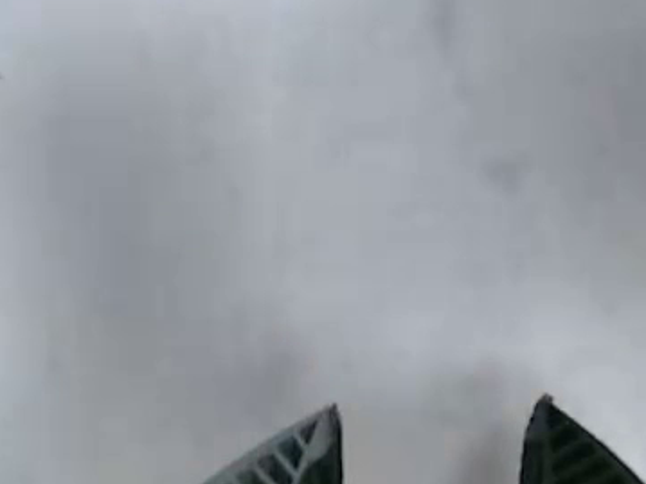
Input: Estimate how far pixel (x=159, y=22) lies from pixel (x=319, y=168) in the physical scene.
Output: They're about 5.9 cm apart.
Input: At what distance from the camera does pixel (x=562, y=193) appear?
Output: Roughly 16.4 cm from the viewpoint.
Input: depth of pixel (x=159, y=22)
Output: Close to 20.9 cm.
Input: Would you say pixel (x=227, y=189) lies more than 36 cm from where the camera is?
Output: Nope.
